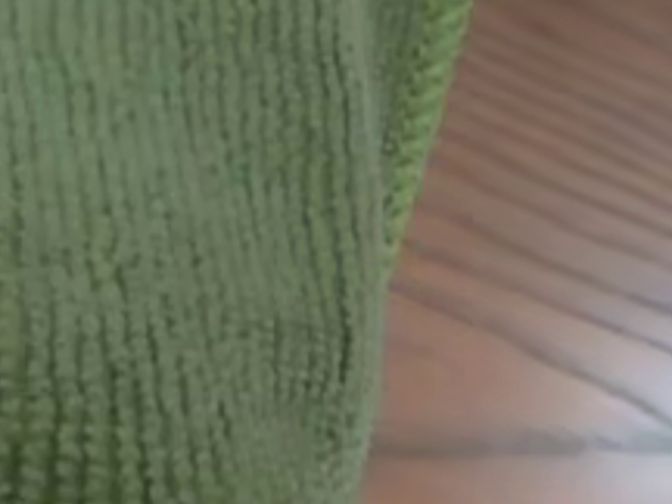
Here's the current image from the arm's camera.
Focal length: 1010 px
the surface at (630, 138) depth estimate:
186 mm
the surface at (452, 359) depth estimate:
214 mm
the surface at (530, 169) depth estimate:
187 mm
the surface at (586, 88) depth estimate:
179 mm
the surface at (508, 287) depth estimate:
204 mm
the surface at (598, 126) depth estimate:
184 mm
